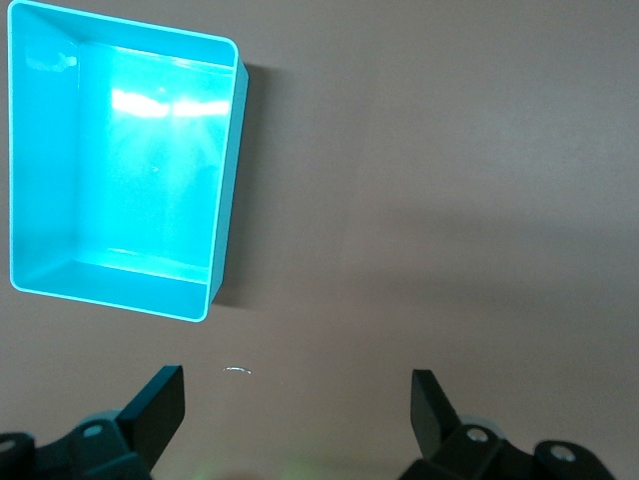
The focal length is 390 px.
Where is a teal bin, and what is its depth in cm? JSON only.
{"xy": [127, 109], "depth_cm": 51.1}
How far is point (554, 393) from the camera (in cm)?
59.7
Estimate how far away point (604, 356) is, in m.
0.58
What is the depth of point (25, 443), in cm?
10.0
